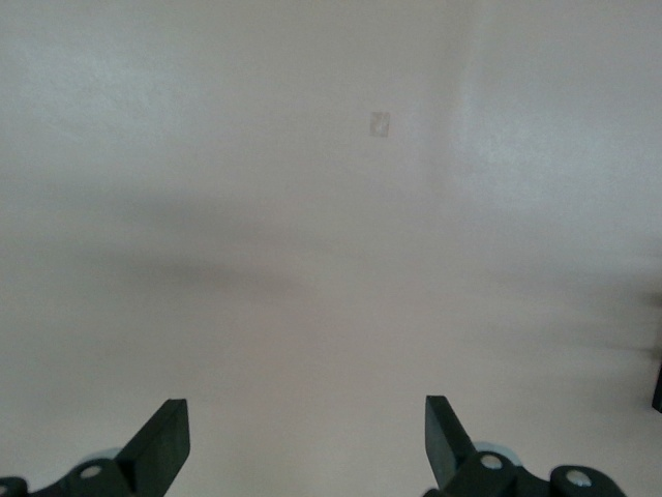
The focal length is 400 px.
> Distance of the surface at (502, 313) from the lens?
About 0.548 m
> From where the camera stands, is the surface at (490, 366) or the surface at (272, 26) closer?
The surface at (272, 26)
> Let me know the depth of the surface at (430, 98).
About 0.493 m
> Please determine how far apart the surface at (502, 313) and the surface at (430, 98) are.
About 0.299 m
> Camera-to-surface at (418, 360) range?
About 0.563 m
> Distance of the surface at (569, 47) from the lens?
About 0.479 m
